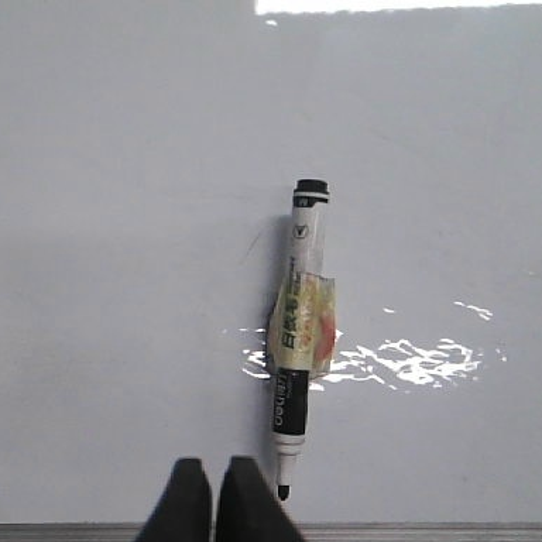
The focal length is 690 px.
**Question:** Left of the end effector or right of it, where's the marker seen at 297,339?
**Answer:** Looks like right.

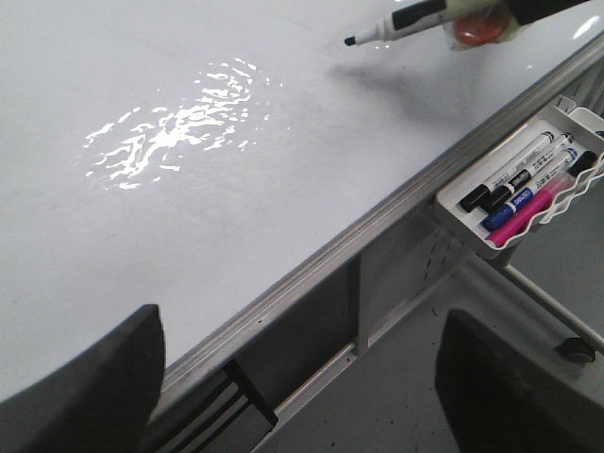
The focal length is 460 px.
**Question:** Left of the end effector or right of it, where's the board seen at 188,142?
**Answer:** Looks like left.

